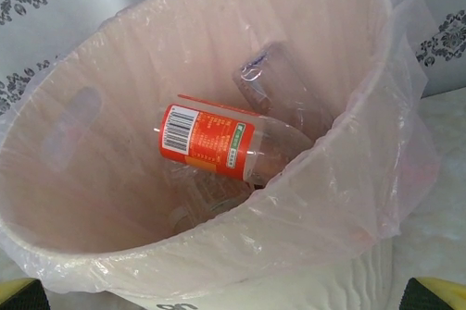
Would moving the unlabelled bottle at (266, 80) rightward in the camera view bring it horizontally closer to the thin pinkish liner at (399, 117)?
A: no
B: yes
B
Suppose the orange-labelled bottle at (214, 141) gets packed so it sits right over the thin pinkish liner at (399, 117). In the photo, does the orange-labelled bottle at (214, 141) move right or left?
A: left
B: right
B
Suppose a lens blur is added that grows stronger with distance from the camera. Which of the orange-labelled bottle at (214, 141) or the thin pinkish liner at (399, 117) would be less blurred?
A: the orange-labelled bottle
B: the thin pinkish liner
B
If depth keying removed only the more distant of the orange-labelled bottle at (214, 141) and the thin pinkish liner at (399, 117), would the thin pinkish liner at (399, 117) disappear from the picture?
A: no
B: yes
A
